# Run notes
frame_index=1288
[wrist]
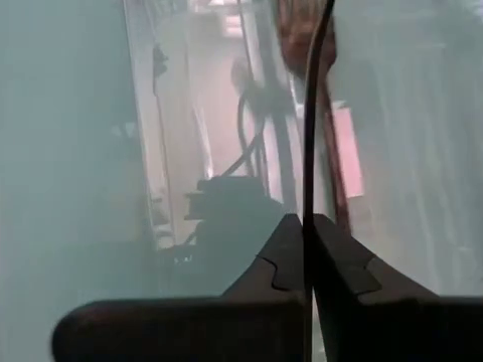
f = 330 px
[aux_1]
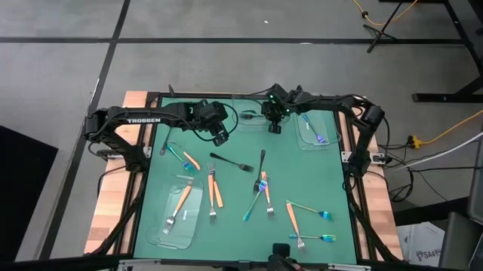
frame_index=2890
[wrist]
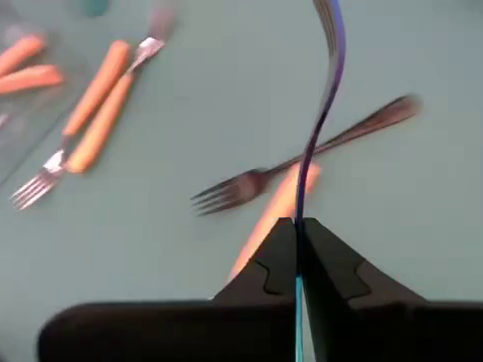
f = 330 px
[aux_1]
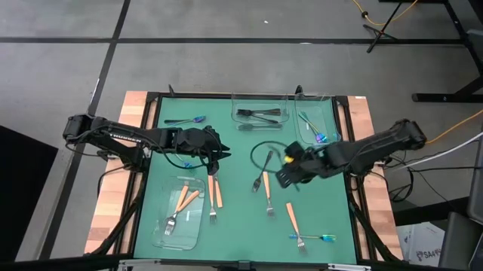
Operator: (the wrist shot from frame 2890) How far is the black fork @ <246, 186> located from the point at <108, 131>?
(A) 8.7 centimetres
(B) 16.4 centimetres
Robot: B
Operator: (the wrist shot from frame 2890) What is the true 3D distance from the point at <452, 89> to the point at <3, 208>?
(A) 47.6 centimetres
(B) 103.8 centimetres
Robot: A
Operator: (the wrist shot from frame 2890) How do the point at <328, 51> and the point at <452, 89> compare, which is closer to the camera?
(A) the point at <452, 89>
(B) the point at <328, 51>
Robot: A
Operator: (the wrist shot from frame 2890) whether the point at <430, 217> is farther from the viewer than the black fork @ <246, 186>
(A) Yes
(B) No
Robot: B
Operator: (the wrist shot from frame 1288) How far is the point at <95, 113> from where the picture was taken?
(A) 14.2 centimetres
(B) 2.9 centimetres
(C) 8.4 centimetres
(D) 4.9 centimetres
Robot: A
